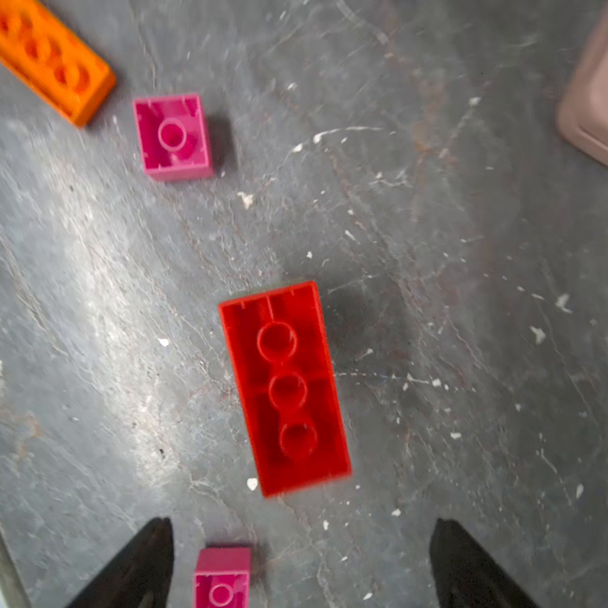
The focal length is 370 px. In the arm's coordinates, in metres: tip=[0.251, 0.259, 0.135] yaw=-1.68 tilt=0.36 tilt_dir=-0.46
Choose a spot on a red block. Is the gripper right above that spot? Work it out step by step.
Red block: pixel (271, 322)
Spot straight below the gripper: (300, 475)
Error right in the image ≈ -0.009 m
Error up in the image ≈ 0.048 m
Image right, in the arm's axes = (cos(yaw), sin(yaw)) = (cos(-1.68), sin(-1.68)) = (-0.109, -0.994)
Image up, in the arm's axes = (-sin(yaw), cos(yaw)) = (0.994, -0.109)
Move = error right × image right + error up × image up = -0.009 × (-0.109, -0.994) + 0.048 × (0.994, -0.109) = (0.049, 0.004) m
New position = tip + move = (0.251, 0.259) + (0.049, 0.004) = (0.300, 0.263) m
Length of the move = √(0.049² + 0.004²) = 0.049 m
Lined up (within 0.02 m)? 0.049 ≥ 0.02, so no
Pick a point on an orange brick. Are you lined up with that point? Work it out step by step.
Orange brick: pixel (14, 28)
Spot straight below the gripper: (300, 475)
Error right in the image ≈ -0.128 m
Error up in the image ≈ 0.170 m
Image right, in the arm's axes = (cos(yaw), sin(yaw)) = (cos(-1.68), sin(-1.68)) = (-0.109, -0.994)
Image up, in the arm's axes = (-sin(yaw), cos(yaw)) = (0.994, -0.109)
Move = error right × image right + error up × image up = -0.128 × (-0.109, -0.994) + 0.170 × (0.994, -0.109) = (0.183, 0.109) m
New position = tip + move = (0.251, 0.259) + (0.183, 0.109) = (0.434, 0.368) m
Length of the move = √(0.183² + 0.109²) = 0.213 m
Lined up (within 0.02 m)? 0.213 ≥ 0.02, so no
